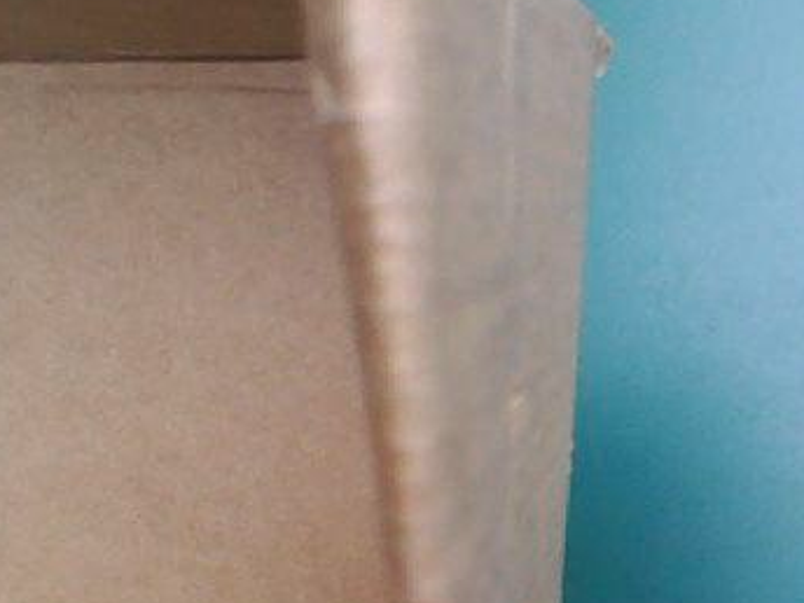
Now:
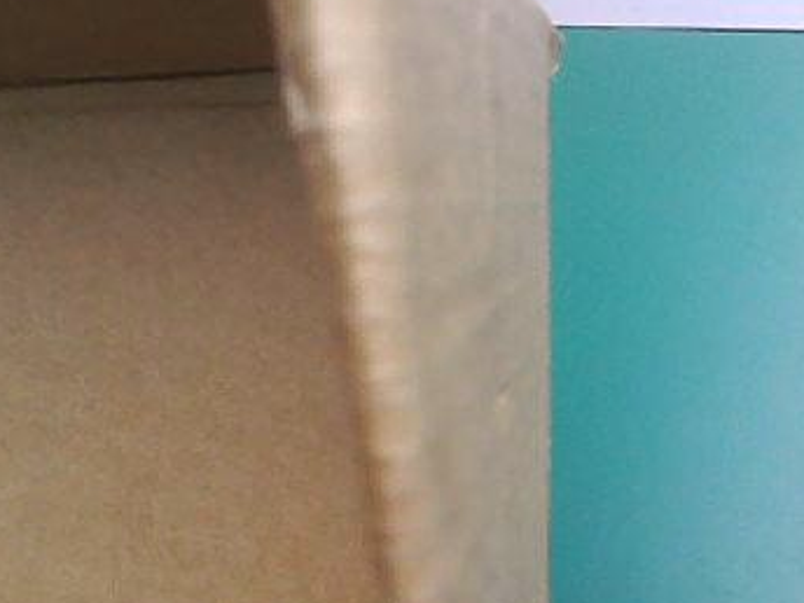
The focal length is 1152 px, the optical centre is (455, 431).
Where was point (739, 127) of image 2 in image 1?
out of view
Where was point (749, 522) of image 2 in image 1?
[621, 143]
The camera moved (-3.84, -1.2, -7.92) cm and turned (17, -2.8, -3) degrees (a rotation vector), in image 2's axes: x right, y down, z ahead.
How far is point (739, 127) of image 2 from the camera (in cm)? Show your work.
In image 1: out of view, so can't triangulate
Depth by eye ≈ 44.9 cm
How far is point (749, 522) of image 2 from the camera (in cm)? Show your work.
In image 1: (621, 143)
Lens distortion: small
With the camera's turn undone = (621, 143) rotated by (-17, 2.8, 3) degrees = (680, 500)
Parallax in x = 680 − 749 = -69 px
Pixels from centre = 680 − 455 = 225 px
Depth = (focal length × move right − pixels from centre × move ahead) / parallax = (1152 × (-3.84) − 225 × (-7.92)) / (-69) = (-4423.68 − (-1782)) / (-69) = -2641.68 / (-69) = 38.3 cm
